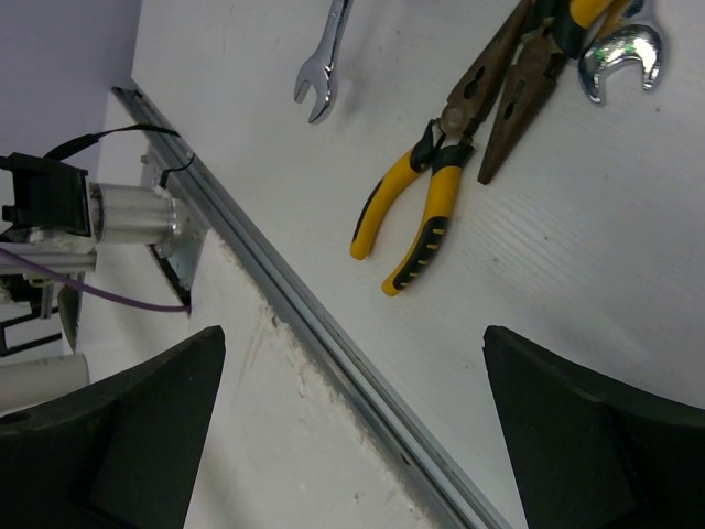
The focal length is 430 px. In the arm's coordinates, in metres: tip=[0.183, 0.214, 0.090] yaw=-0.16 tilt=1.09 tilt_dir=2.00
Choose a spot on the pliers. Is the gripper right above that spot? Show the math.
Pliers: pixel (552, 28)
Going straight down, the gripper lands at: (503, 309)
Offset right in the image ≈ 0.033 m
Offset up in the image ≈ 0.125 m
Image right, in the arm's axes = (cos(yaw), sin(yaw)) = (cos(-0.16), sin(-0.16)) = (0.987, -0.159)
Image up, in the arm's axes = (-sin(yaw), cos(yaw)) = (0.159, 0.987)
Move = offset right × image right + offset up × image up = 0.033 × (0.987, -0.159) + 0.125 × (0.159, 0.987) = (0.052, 0.118) m
Target = tip + move = (0.183, 0.214) + (0.052, 0.118) = (0.235, 0.332) m
Length of the move = √(0.052² + 0.118²) = 0.129 m
Lined up (within 0.02 m)? 0.129 ≥ 0.02, so no
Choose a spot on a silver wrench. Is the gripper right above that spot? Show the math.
Silver wrench: pixel (630, 35)
Going straight down, the gripper lands at: (503, 309)
Offset right in the image ≈ 0.059 m
Offset up in the image ≈ 0.115 m
Image right, in the arm's axes = (cos(yaw), sin(yaw)) = (cos(-0.16), sin(-0.16)) = (0.987, -0.159)
Image up, in the arm's axes = (-sin(yaw), cos(yaw)) = (0.159, 0.987)
Move = offset right × image right + offset up × image up = 0.059 × (0.987, -0.159) + 0.115 × (0.159, 0.987) = (0.077, 0.104) m
Target = tip + move = (0.183, 0.214) + (0.077, 0.104) = (0.260, 0.318) m
Length of the move = √(0.077² + 0.104²) = 0.129 m
Lined up (within 0.02 m)? 0.129 ≥ 0.02, so no
